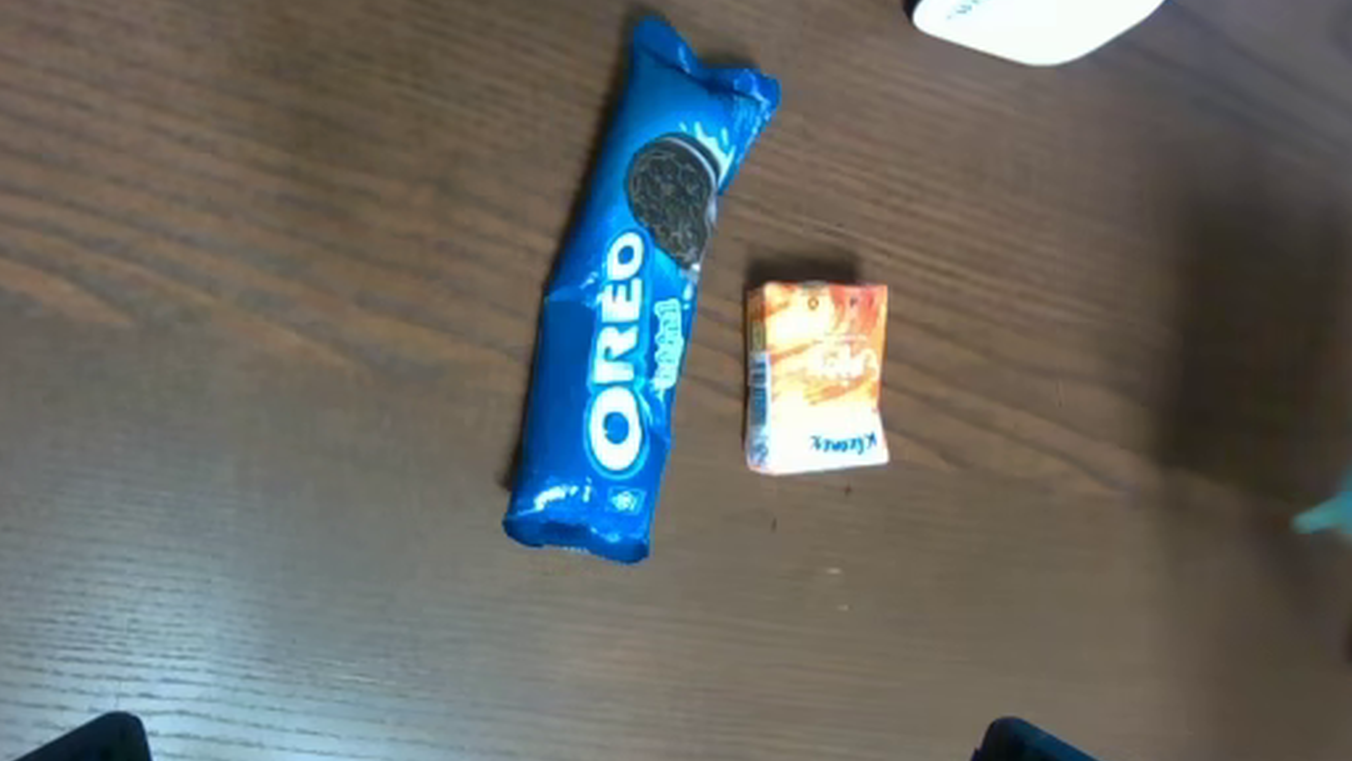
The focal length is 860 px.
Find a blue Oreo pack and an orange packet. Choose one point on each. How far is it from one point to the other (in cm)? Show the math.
Blue Oreo pack: pixel (693, 114), depth ≈ 30.8 cm
Orange packet: pixel (817, 323), depth ≈ 33.0 cm
Gap in the image plane ≈ 8.8 cm
Depth gap = 33.0 − 30.8 = 2.2 cm
Total distance = √(gap in the image plane² + depth gap²) = √(8.8² + 2.2²) = 9.1 cm
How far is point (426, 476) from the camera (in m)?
0.323
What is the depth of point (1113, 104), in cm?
39.7
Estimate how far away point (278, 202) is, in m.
0.300
